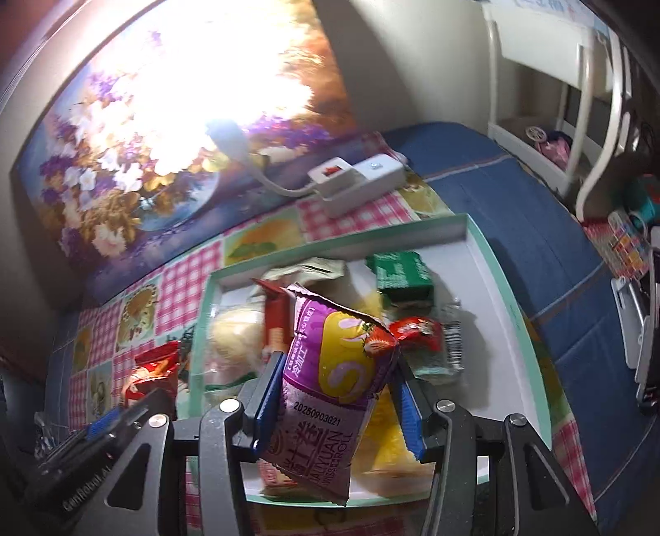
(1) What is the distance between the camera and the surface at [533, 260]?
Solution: That's 21.0 cm.
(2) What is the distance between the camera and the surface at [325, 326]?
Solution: That's 9.5 cm.
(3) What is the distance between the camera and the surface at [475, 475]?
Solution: That's 4.4 cm.
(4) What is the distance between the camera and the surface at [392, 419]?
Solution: That's 15.2 cm.
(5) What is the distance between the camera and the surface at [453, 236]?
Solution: That's 24.3 cm.
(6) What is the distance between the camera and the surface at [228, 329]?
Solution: That's 20.6 cm.
